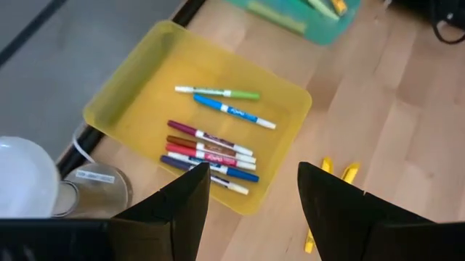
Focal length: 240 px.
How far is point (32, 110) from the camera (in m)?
1.16
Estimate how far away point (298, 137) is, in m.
0.37
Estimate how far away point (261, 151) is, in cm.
36.1
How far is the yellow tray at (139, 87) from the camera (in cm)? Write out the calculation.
Physical size ≈ 27.0 cm
Edge pixels: (122, 62), (283, 158)
Size in the image = √((283 − 122)² + (158 − 62)²) = 187 px
Distance from the camera = focal length × physical size ÷ size in the image = 240 × 27.0 ÷ 187 = 34.7 cm
